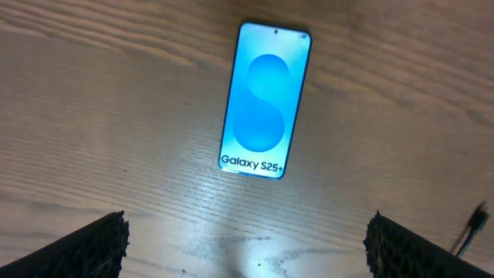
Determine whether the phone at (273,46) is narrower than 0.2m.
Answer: Yes
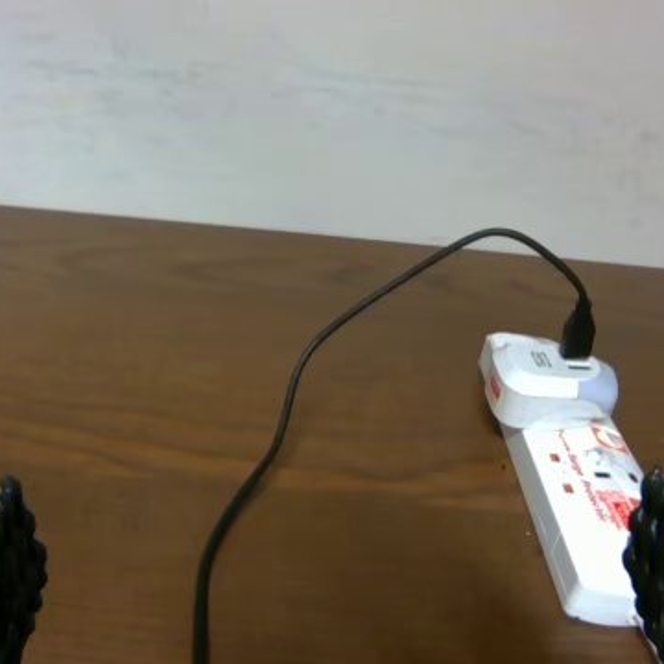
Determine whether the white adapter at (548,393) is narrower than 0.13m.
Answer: Yes
